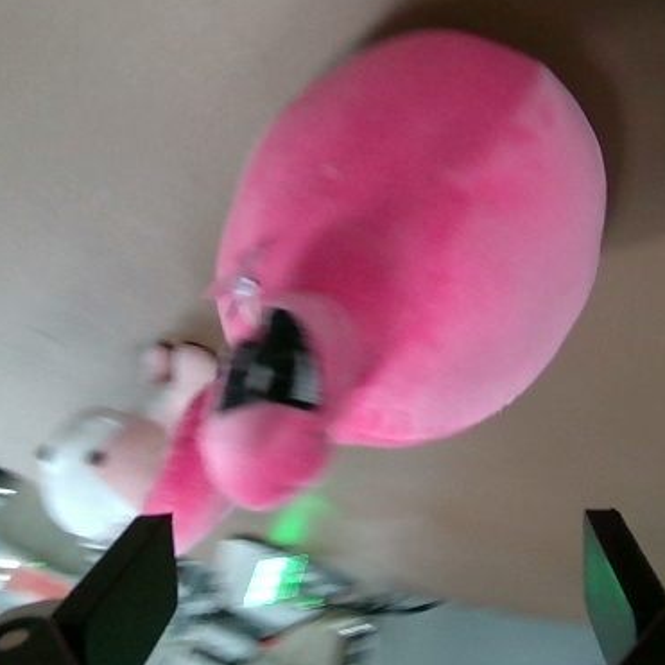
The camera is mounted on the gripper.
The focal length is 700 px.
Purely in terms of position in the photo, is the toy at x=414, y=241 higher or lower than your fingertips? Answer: higher
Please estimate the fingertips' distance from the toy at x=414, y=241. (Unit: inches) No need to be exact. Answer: 3 inches
